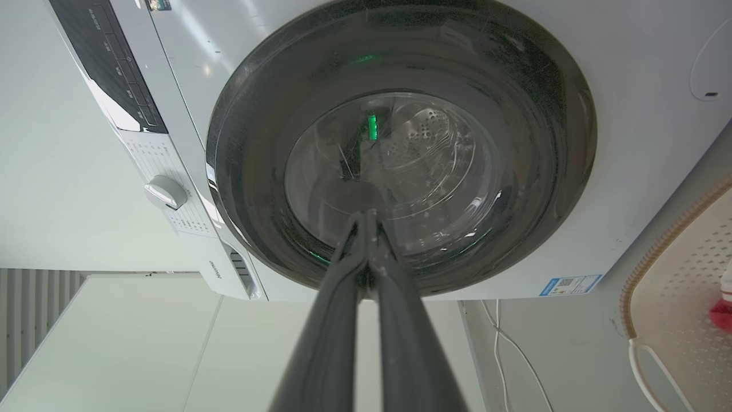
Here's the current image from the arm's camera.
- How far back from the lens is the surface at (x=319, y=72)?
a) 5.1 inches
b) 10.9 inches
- b) 10.9 inches
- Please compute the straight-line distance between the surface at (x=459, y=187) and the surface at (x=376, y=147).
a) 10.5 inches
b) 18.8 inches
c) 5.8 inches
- c) 5.8 inches
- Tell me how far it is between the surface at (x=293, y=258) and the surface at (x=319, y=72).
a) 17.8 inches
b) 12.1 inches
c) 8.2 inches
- b) 12.1 inches
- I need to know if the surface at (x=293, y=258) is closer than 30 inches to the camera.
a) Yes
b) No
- a) Yes
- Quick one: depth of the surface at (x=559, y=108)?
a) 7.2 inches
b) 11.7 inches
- b) 11.7 inches
